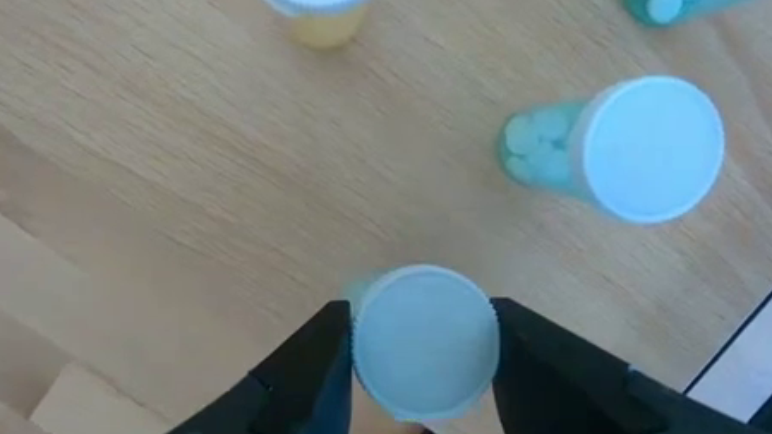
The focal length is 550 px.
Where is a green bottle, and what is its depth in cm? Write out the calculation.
Pixel: (419, 342)
Endpoints: (423, 264), (429, 420)
Apparent span = sqrt((429 - 423)^2 + (420 - 264)^2) = 156 px
Actual span ≈ 2.7 cm
Distance from the camera = focal length * actual span / apparent span = 550 * 2.7 / 156 = 9.5 cm
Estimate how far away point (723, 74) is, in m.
0.159
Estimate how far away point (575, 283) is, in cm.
16.6
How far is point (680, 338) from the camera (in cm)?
17.3
